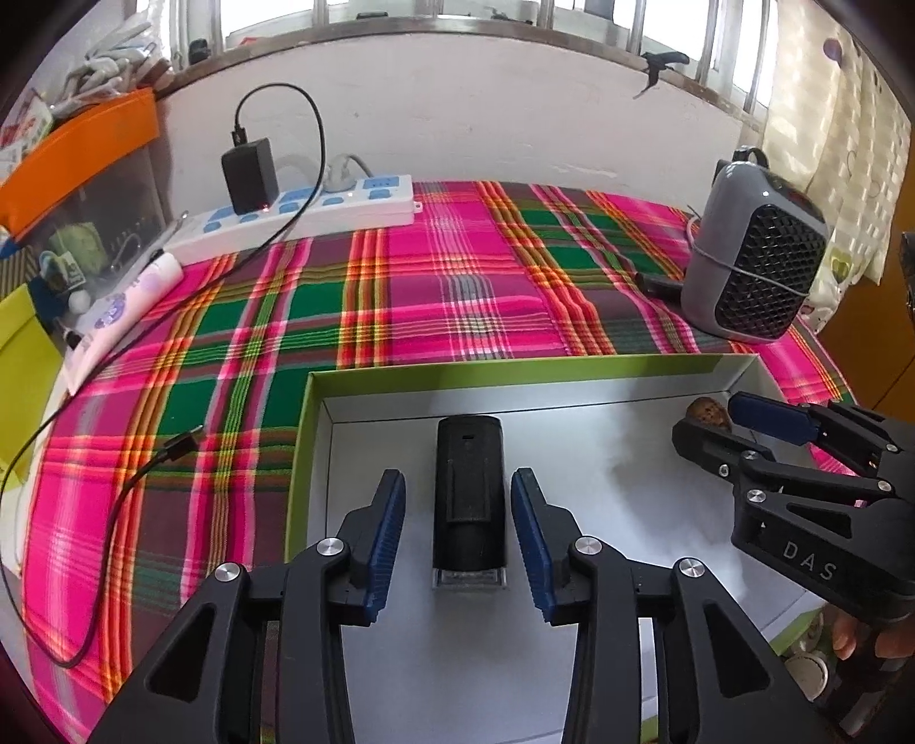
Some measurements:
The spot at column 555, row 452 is 0.0 cm above the work surface.
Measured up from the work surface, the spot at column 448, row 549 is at 2.5 cm.
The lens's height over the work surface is 13.4 cm.
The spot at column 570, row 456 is 0.0 cm above the work surface.
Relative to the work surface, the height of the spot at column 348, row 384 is 2.8 cm.
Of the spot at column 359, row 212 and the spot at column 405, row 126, the spot at column 405, row 126 is higher.
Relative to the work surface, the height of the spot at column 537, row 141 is 4.5 cm.
